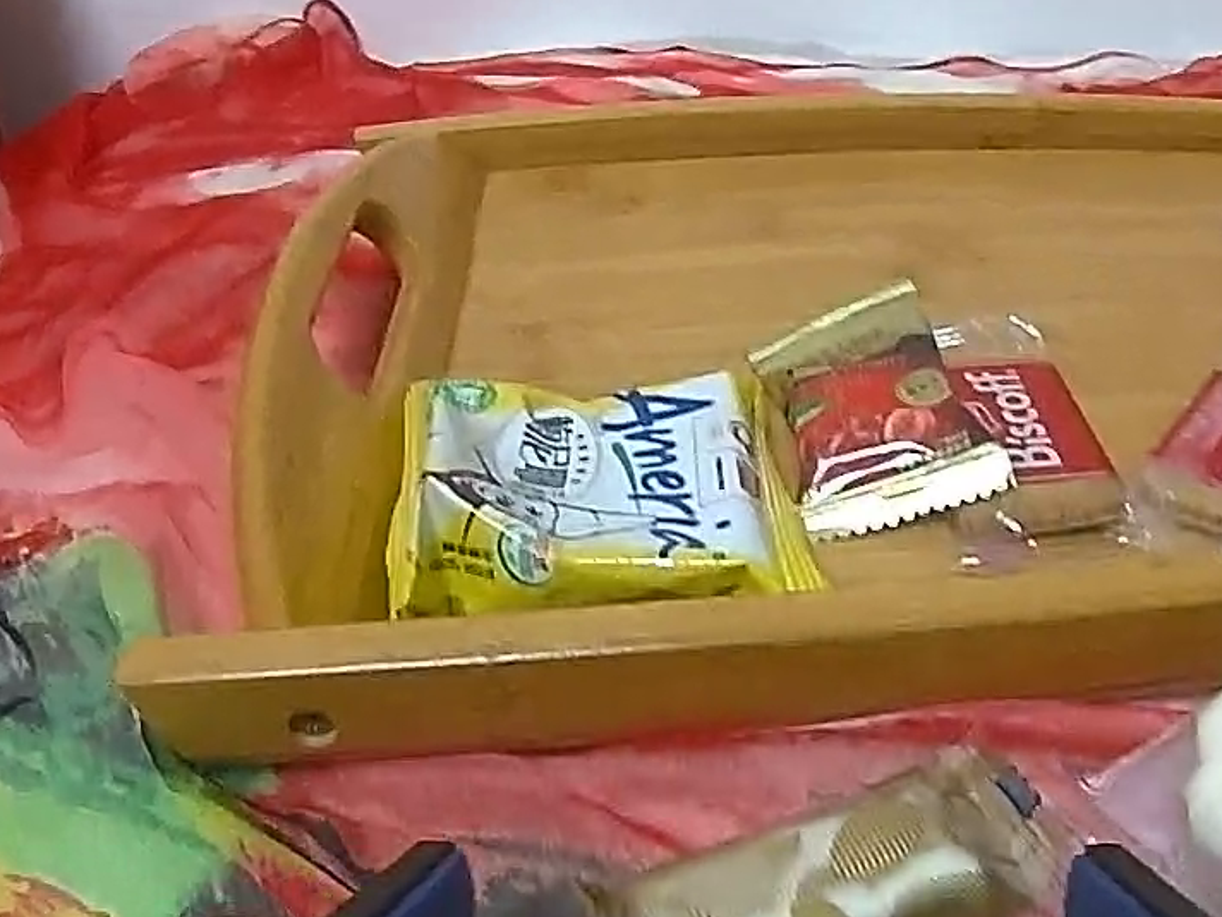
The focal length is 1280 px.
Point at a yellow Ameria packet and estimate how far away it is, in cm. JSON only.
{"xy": [591, 497], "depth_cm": 22.8}
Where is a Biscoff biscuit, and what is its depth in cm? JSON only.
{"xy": [1037, 445], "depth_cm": 25.1}
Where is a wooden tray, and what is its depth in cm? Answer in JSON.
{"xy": [613, 674], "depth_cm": 19.6}
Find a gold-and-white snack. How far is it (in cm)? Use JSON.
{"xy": [828, 905], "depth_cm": 17.7}
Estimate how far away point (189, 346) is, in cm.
31.9
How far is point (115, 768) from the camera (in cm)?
20.7
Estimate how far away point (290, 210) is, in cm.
39.8
